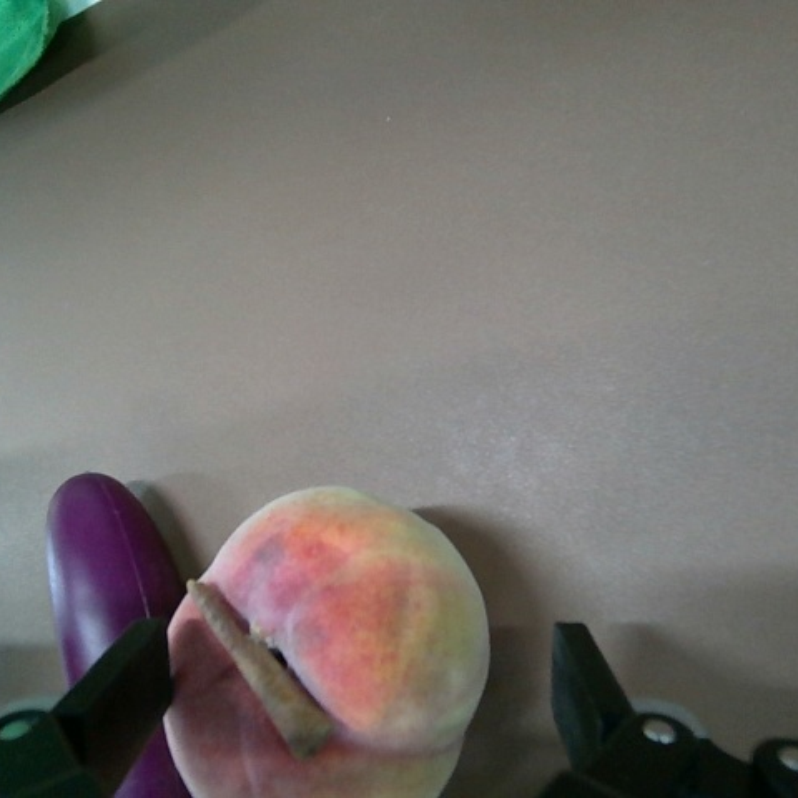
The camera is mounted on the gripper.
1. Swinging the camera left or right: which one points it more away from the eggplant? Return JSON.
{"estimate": "right"}
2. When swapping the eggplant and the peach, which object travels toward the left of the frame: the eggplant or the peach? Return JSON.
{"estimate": "the peach"}
